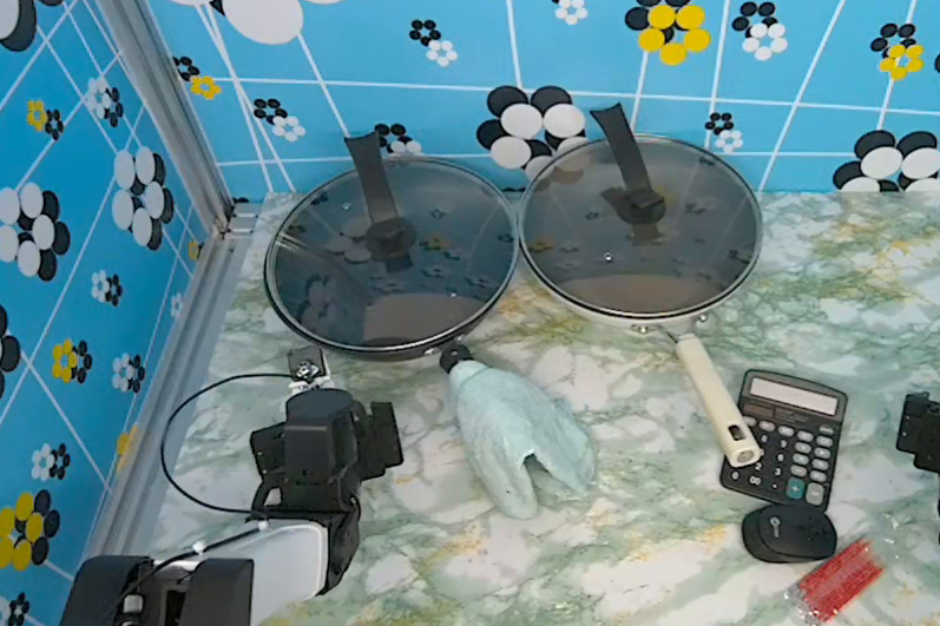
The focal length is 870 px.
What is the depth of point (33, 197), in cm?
87.4
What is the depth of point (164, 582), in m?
0.500
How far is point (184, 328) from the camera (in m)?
1.158
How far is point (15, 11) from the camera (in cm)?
84.2
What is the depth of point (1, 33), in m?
0.821
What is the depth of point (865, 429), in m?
1.005
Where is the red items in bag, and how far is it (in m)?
(830, 587), 0.878 m
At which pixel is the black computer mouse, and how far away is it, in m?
(783, 532), 0.895 m
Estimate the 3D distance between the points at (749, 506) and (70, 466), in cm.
73.3
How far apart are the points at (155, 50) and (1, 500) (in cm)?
53.7
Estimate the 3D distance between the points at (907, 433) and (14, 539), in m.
0.894
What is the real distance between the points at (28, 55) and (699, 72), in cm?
74.6
